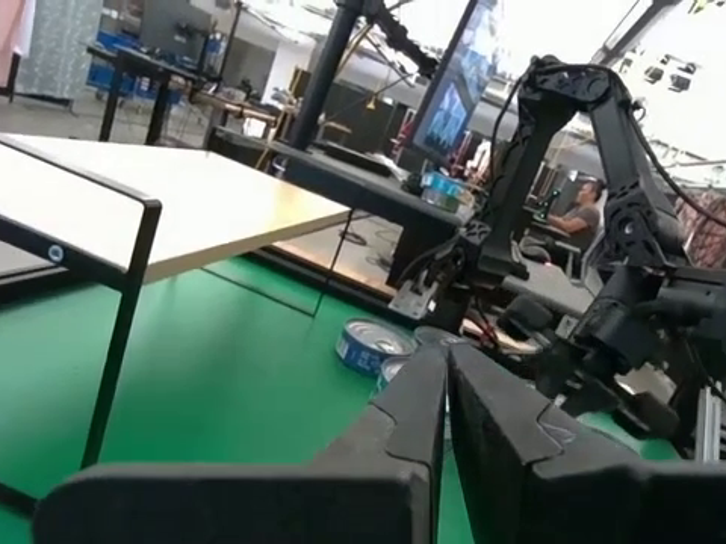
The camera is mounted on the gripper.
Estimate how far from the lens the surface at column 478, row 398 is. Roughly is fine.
I'd say 8 centimetres.
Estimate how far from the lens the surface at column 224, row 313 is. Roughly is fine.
56 centimetres, roughly.
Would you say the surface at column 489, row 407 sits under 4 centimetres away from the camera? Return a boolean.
false
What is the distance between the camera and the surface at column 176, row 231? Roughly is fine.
Its depth is about 30 centimetres.
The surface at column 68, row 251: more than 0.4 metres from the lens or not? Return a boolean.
false
